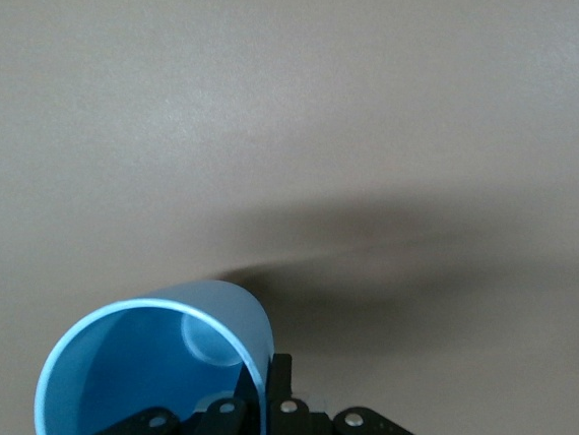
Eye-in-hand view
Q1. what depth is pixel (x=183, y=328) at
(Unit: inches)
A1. 9 in.

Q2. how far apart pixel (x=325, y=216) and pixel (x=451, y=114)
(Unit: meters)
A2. 0.09 m.

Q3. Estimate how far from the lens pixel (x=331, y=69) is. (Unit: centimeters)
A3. 22 cm.

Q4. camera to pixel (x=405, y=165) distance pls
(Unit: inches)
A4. 9 in.

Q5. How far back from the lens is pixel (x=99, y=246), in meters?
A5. 0.24 m.

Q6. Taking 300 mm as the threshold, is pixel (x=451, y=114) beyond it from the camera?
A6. No.

